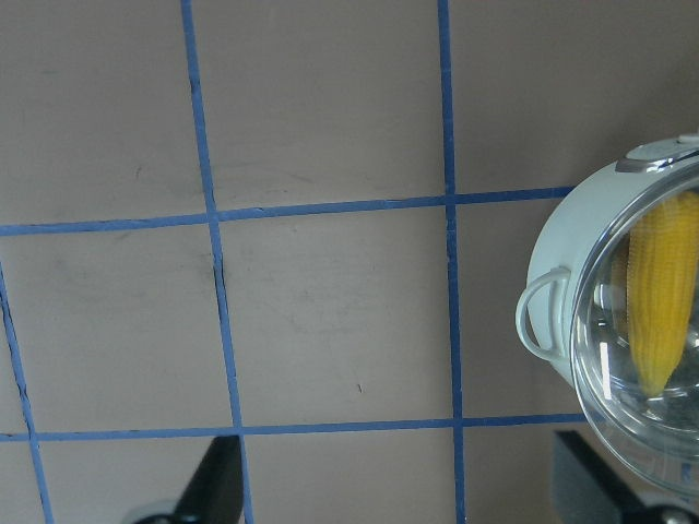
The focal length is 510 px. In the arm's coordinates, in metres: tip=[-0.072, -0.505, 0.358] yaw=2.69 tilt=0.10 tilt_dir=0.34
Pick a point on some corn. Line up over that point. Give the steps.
Corn: at (663, 245)
Going straight down, the gripper lands at: (389, 258)
Offset right in the image ≈ 0.219 m
Offset up in the image ≈ 0.026 m
Image right, in the arm's axes = (cos(yaw), sin(yaw)) = (cos(2.69), sin(2.69)) = (-0.900, 0.436)
Image up, in the arm's axes = (-sin(yaw), cos(yaw)) = (-0.436, -0.900)
Move = offset right * image right + offset up * image up = 0.219 * (-0.900, 0.436) + 0.026 * (-0.436, -0.900) = (-0.208, 0.072) m
Goal = tip + move = (-0.072, -0.505) + (-0.208, 0.072) = (-0.280, -0.433) m
Length of the move = sqrt((-0.208)^2 + 0.072^2) = 0.220 m
Lined up before the move (within 0.02 m)? 0.220 >= 0.02, so no
